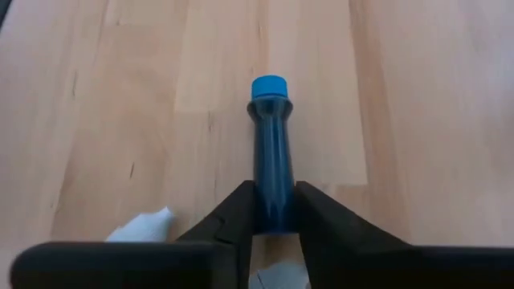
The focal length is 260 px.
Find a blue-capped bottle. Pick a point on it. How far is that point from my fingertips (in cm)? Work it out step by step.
Where the fingertips would meet: pixel (280, 190), depth ≈ 10.9 cm
Blue-capped bottle: pixel (270, 152), depth ≈ 10.3 cm
Forward = object depth - fingertip depth = 10.3 - 10.9 = -0.6 cm
Right of the fingertips ≈ -0.5 cm
Down from the fingertips ≈ -1.6 cm
Total distance = √(forward² + right² + down²) = √((-0.6)² + (-0.5)² + (-1.6)²) = 1.8 cm
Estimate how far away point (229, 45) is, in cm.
13.8
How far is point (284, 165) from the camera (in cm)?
10.2
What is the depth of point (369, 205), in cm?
11.2
